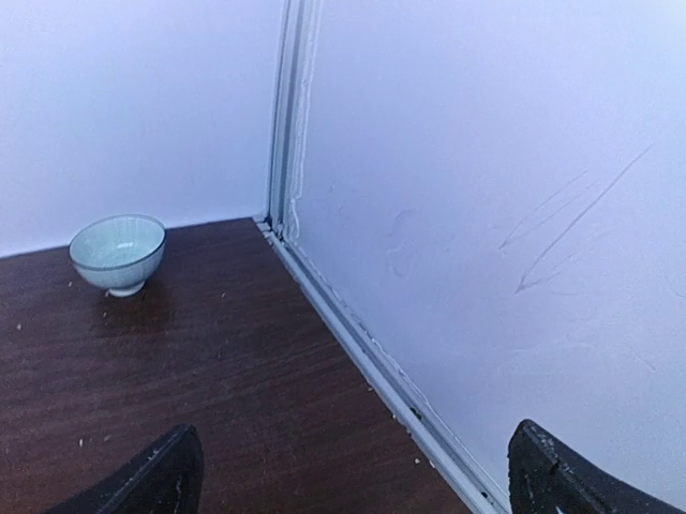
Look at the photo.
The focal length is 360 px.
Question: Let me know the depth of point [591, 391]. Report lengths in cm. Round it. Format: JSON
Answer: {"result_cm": 19}

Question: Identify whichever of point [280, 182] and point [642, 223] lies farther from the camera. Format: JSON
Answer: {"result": "point [280, 182]"}

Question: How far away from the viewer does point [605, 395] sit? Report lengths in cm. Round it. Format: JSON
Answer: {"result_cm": 18}

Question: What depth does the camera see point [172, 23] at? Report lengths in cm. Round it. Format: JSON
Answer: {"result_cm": 37}

